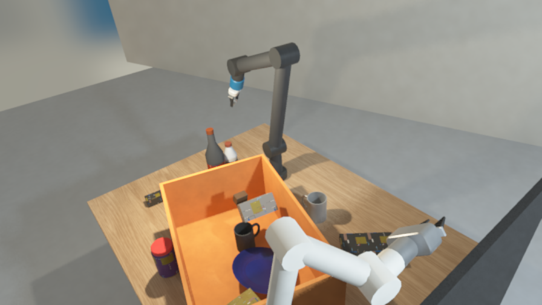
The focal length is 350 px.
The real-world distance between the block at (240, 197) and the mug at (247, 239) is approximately 0.5 ft.
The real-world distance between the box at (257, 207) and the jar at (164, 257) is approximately 1.1 ft.
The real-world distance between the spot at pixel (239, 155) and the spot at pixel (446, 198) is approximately 5.3 ft.
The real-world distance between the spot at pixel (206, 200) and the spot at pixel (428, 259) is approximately 2.7 ft.
